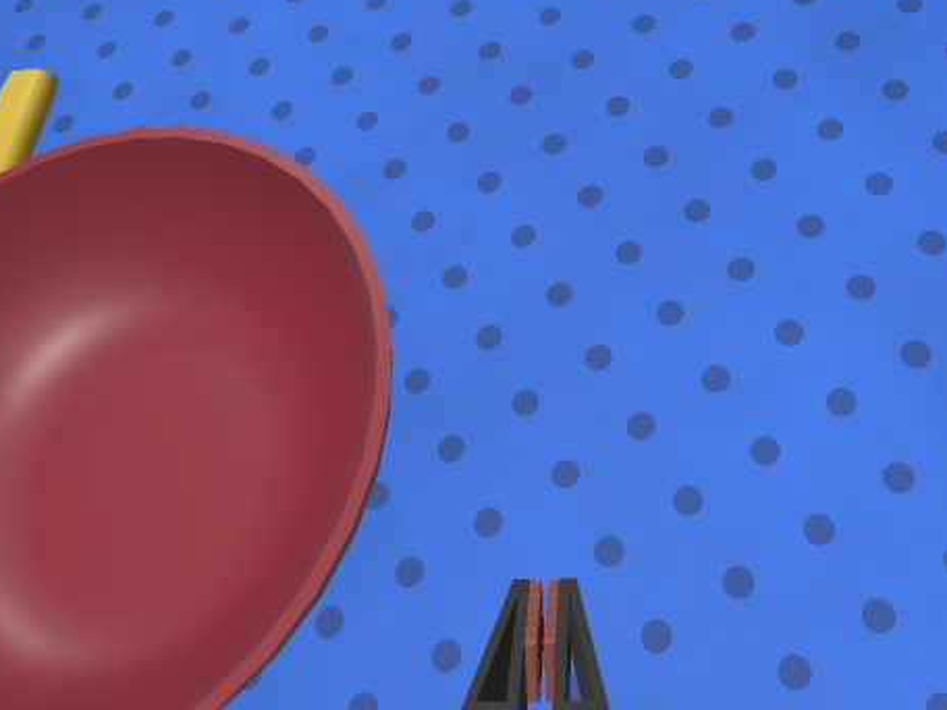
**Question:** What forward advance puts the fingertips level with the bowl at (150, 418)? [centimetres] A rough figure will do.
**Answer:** That'd be 9 cm.

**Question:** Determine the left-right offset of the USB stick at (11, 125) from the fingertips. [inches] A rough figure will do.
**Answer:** About 6 in left, I think.

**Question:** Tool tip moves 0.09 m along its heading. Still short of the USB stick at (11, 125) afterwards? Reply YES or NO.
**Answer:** YES

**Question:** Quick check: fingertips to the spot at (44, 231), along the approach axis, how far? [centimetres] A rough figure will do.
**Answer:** About 11 cm.

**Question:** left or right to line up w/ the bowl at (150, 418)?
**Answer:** Hmm, left.

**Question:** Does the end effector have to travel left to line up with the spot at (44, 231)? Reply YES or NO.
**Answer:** YES

